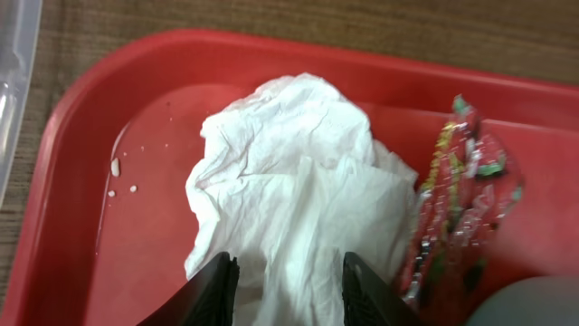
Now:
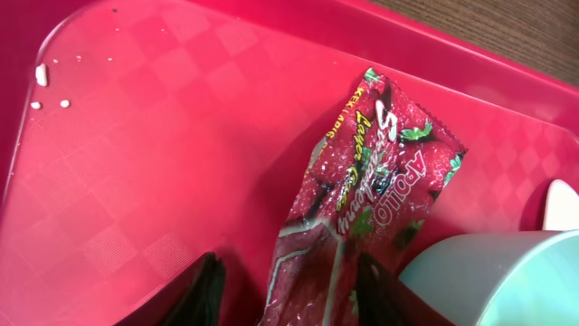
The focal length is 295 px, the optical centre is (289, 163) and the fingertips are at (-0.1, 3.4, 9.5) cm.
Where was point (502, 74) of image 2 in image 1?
[546, 97]
